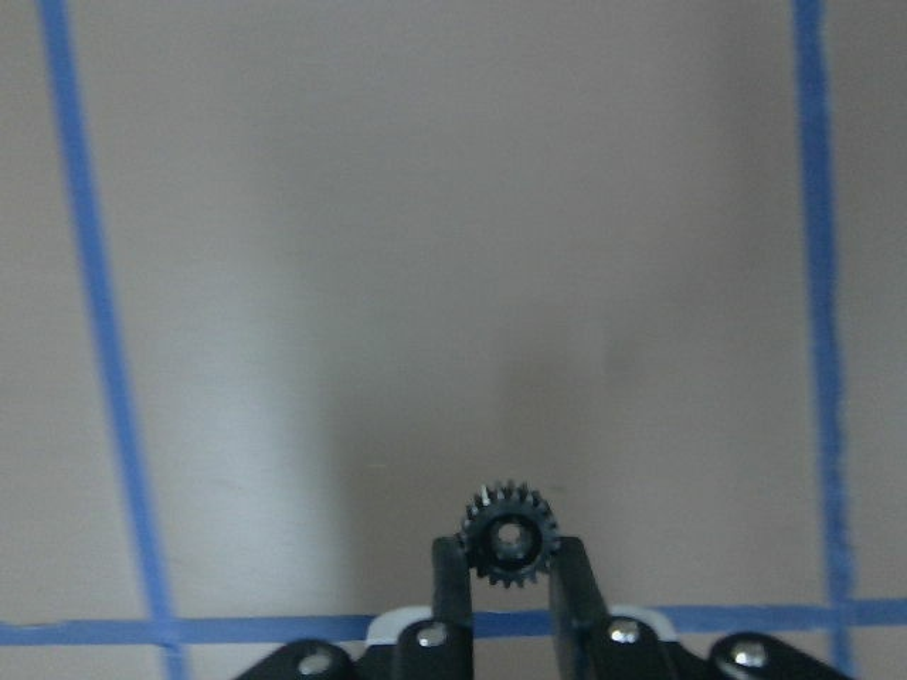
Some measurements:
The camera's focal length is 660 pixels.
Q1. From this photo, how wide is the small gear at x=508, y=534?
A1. 2.2 centimetres

